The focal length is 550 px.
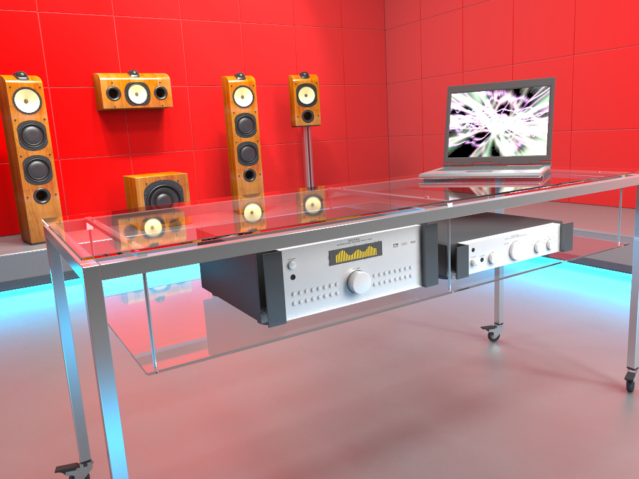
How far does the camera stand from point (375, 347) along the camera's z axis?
219 cm

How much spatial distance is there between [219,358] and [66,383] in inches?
21.8

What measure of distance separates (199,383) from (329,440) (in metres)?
0.61

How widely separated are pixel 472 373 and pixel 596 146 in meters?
2.45

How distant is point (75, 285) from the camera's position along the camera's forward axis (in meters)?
3.41

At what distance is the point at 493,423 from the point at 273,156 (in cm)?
361

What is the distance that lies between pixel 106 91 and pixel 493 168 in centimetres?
305

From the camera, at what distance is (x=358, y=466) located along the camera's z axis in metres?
1.43

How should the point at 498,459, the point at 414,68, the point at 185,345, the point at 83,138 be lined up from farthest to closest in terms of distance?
the point at 414,68 > the point at 83,138 > the point at 498,459 > the point at 185,345

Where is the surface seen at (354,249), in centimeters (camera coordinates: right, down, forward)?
(7, 2, 114)

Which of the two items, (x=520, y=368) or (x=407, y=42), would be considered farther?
(x=407, y=42)

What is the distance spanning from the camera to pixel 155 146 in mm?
4309

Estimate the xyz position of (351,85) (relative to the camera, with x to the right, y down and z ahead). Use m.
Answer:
(0.29, -1.44, 5.17)

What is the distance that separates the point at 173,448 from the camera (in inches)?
61.4

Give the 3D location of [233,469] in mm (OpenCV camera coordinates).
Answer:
(-226, 600, 1444)

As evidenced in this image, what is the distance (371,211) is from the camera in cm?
111

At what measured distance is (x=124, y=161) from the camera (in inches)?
165

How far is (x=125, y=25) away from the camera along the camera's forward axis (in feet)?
13.4

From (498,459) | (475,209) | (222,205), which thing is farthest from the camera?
(498,459)

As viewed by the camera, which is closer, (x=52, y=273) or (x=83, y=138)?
(x=52, y=273)

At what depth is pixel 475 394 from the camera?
1766 mm

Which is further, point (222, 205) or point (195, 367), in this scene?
point (195, 367)

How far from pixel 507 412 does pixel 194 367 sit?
44.3 inches
